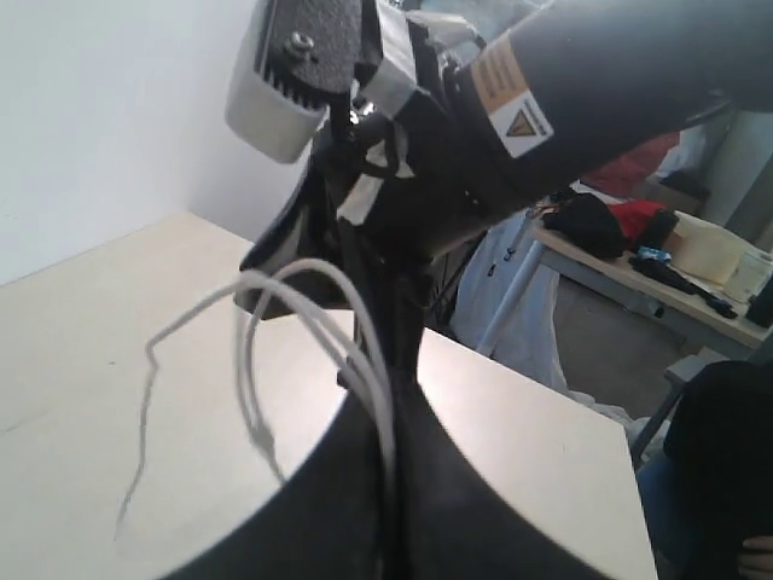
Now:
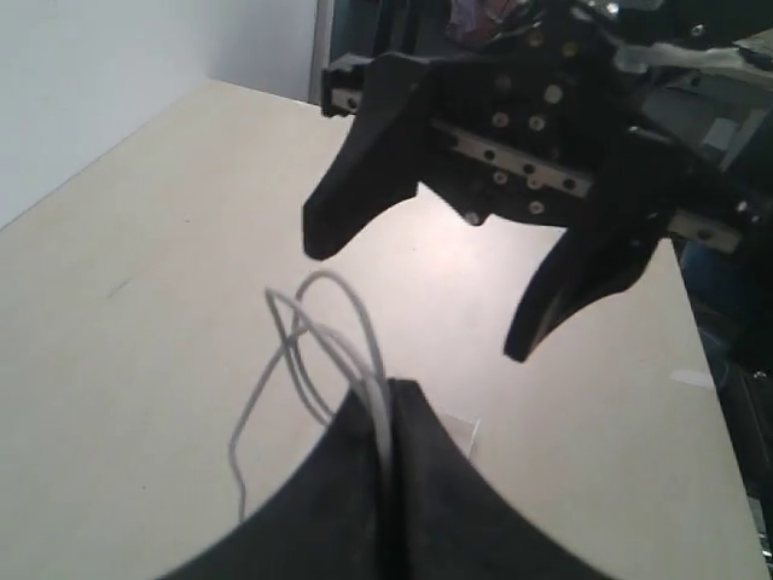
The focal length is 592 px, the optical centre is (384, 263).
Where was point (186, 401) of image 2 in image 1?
out of view
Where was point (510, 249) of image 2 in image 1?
hidden
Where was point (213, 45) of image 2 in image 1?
[201, 182]
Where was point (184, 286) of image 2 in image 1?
[77, 446]
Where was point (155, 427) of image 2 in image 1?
out of view
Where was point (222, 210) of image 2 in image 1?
[155, 358]
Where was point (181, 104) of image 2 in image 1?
[150, 232]
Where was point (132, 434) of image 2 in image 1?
out of view
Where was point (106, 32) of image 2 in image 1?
[90, 149]
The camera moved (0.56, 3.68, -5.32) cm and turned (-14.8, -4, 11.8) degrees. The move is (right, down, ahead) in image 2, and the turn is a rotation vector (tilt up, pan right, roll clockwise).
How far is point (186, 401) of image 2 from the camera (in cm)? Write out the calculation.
Match in image 1: out of view, so can't triangulate
Depth ~ 46.2 cm
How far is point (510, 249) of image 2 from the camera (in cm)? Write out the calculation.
Match in image 1: hidden, so can't triangulate
Depth ~ 69.4 cm
